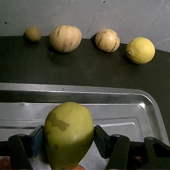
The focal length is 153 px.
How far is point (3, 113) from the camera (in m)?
0.184
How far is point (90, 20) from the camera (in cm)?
28.1
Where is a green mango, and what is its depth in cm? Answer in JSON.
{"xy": [68, 135], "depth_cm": 12.4}
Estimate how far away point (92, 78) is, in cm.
25.8
